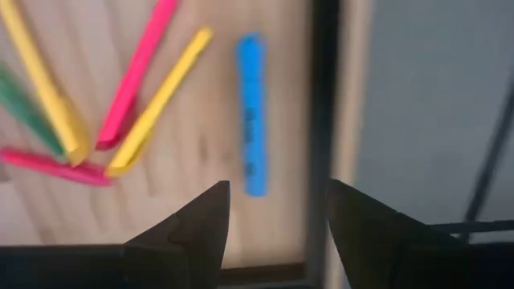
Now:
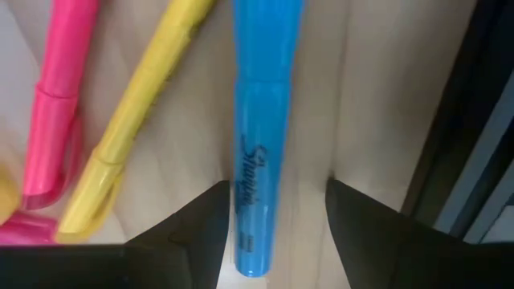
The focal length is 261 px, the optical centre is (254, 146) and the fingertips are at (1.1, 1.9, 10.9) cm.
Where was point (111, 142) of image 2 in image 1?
[152, 108]
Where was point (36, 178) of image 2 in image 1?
[107, 131]
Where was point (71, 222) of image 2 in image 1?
[119, 160]
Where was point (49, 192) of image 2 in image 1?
[112, 140]
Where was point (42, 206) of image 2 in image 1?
[105, 150]
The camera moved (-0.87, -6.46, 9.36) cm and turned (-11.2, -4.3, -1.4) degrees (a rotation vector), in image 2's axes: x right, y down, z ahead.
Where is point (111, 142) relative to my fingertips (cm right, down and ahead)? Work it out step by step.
Same point in image 1: (152, 108)
Lens distortion: small
Without the rotation = (152, 108) rotated by (11.2, 4.3, 1.4) degrees = (171, 53)
Shift in y = 53 - 142 = -89 px
Pixels from centre = 53 - 146 = -93 px
Depth = (focal length · move down - pixels from centre · move ahead) / shift = (261 · (-6.46) - (-93) · 9.36) / (-89) = (-1686.06 - (-870.48)) / (-89) = -815.58 / (-89) = 9.2 cm
Right of the camera = (x - centre x) · depth / focal length = (111 - 254) · 9.2 / 261 = -5.0 cm
Down from the camera = (y - centre y) · depth / focal length = (142 - 146) · 9.2 / 261 = -0.1 cm
From the fingertips = (right, down, depth) - fingertips = (-5.0, -0.1, 9.2) - (1.1, 1.9, 10.9) = (-6.1, -2.0, -1.7) cm
Would the fingertips close on that exact spot? no
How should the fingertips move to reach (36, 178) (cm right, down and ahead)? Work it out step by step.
Same point in image 1: (107, 131)
Lens distortion: small
Without the rotation = (107, 131) rotated by (11.2, 4.3, 1.4) degrees = (129, 77)
Shift in y = 77 - 178 = -101 px
Pixels from centre = 77 - 146 = -69 px
Depth = (focal length · move down - pixels from centre · move ahead) / shift = (261 · (-6.46) - (-69) · 9.36) / (-101) = (-1686.06 - (-645.84)) / (-101) = -1040.22 / (-101) = 10.3 cm
Right of the camera = (x - centre x) · depth / focal length = (36 - 254) · 10.3 / 261 = -8.6 cm
Down from the camera = (y - centre y) · depth / focal length = (178 - 146) · 10.3 / 261 = 1.3 cm
From the fingertips = (right, down, depth) - fingertips = (-8.6, 1.3, 10.3) - (1.1, 1.9, 10.9) = (-9.7, -0.6, -0.6) cm
Would the fingertips close on that exact spot? no
